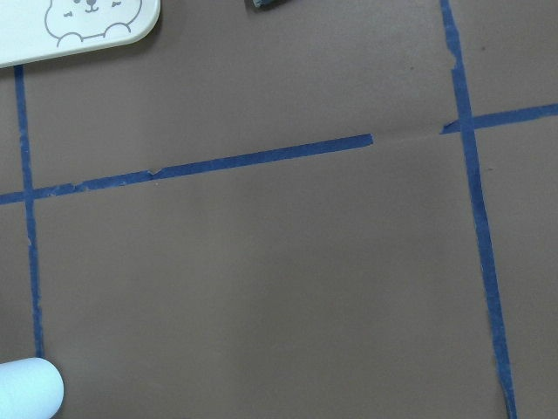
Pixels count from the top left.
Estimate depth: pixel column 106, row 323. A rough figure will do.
Pixel column 106, row 323 sits about 362 mm away.
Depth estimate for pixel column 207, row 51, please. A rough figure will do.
Roughly 360 mm.
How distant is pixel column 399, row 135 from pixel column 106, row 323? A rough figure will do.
It comes to 302 mm.
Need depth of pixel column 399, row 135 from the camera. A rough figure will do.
It's 325 mm away.
